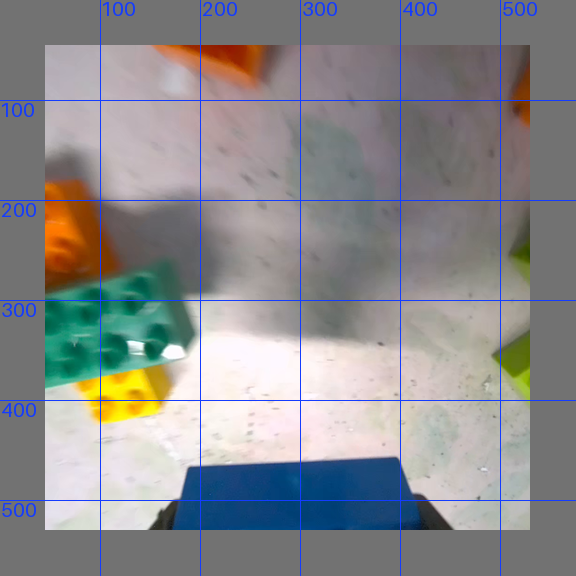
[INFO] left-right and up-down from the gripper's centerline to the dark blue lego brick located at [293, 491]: right 0 mm; up 13 mm
